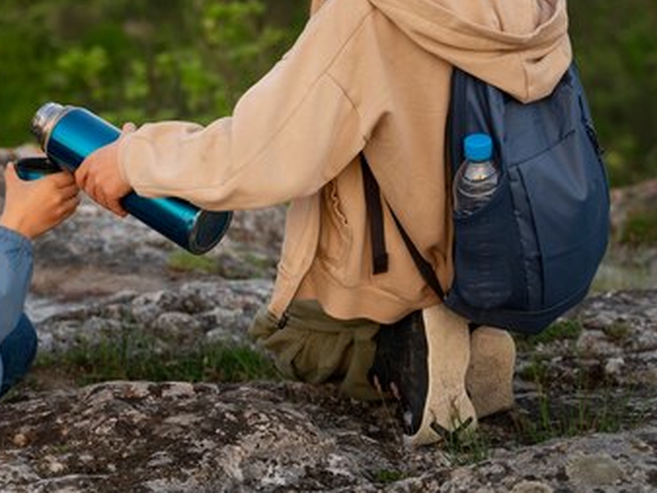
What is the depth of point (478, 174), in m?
2.842
